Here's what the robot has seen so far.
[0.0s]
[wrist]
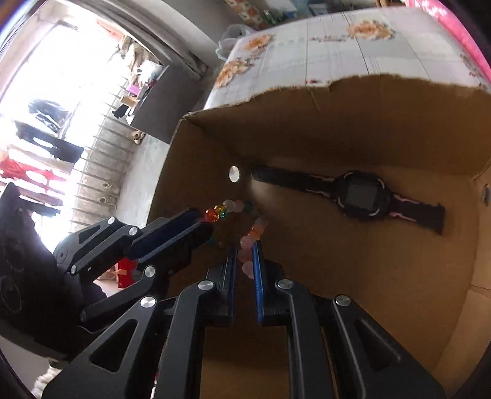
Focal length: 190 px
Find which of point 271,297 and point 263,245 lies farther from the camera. Point 263,245
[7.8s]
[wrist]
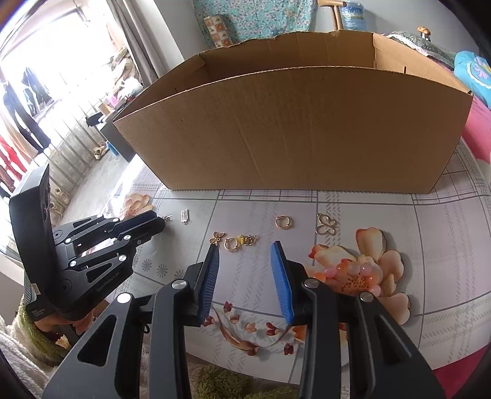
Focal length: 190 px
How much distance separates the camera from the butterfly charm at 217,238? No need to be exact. About 0.17 m
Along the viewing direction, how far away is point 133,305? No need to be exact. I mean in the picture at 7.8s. About 0.06 m
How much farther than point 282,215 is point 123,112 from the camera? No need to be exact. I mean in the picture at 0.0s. About 1.23 m
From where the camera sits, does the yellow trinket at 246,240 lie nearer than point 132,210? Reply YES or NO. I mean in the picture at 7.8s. YES
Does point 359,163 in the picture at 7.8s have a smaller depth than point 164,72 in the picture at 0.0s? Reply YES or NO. YES
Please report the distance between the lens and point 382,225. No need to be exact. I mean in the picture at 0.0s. About 0.14 m
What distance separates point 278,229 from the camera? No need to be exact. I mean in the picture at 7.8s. About 0.16 m
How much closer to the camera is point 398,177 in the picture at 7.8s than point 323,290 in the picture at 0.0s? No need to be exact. 0.04 m
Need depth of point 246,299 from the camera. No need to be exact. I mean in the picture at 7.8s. About 0.13 m
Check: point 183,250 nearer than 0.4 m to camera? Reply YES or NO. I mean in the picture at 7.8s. YES
